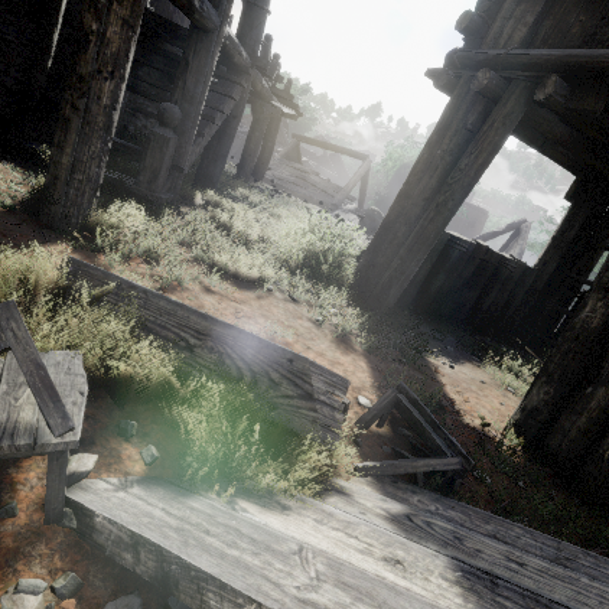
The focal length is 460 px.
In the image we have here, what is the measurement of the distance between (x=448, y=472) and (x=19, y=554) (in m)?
1.99

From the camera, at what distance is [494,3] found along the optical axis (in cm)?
498

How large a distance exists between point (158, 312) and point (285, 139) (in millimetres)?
45237

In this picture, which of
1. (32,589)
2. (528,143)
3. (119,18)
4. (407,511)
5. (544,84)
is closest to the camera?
(32,589)

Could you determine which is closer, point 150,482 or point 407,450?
point 150,482

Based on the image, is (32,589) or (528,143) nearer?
(32,589)

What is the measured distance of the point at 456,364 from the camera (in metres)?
4.97

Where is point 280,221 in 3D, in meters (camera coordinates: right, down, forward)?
(-0.49, -1.64, 8.89)

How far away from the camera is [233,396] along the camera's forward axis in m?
2.23

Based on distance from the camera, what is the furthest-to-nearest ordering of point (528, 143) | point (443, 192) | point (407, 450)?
1. point (528, 143)
2. point (443, 192)
3. point (407, 450)

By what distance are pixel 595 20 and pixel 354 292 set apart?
11.0ft

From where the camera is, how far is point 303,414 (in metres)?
2.34

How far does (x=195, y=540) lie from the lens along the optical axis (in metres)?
1.41

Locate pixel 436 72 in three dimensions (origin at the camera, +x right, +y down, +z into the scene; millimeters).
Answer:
(1567, -2792, 5484)

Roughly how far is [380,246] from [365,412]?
9.67 ft

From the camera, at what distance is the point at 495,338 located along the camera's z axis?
22.4 ft

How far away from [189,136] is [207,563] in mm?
5422

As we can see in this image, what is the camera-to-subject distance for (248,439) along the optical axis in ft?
7.23

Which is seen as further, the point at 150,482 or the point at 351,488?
the point at 351,488

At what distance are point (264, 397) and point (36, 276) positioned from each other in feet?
4.58

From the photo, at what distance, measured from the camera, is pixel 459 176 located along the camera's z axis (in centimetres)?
486

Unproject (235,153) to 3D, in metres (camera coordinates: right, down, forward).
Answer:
(-6.94, -15.16, 44.83)

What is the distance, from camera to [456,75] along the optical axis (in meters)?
5.19
